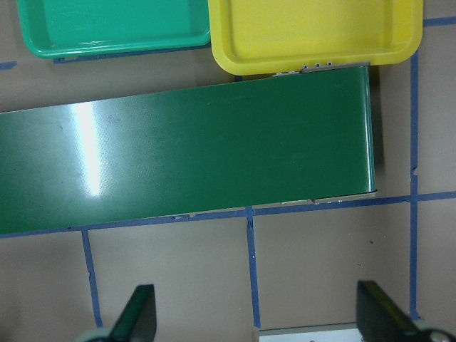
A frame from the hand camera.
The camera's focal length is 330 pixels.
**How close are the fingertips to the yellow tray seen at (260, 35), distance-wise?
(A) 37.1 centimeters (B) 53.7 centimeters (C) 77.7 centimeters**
(A)

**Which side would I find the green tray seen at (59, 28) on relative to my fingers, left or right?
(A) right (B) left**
(B)

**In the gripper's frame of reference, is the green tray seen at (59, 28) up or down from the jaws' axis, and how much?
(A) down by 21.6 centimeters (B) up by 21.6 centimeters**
(B)

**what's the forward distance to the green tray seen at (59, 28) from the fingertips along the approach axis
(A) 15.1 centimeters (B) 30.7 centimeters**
(B)

